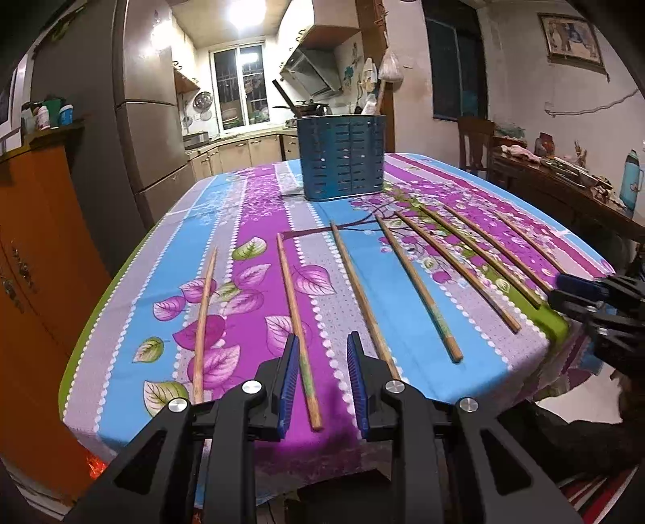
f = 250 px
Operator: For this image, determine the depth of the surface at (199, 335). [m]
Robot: approx. 0.180 m
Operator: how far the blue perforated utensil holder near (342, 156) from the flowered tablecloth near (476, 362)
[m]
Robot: approx. 0.345 m
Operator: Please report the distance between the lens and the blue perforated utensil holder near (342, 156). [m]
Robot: approx. 0.367 m
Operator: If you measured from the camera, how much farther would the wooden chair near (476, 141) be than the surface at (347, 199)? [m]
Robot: approx. 1.175 m
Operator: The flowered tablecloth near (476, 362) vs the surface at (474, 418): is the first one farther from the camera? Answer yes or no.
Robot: yes
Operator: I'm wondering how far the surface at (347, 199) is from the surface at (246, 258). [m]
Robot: approx. 0.211 m
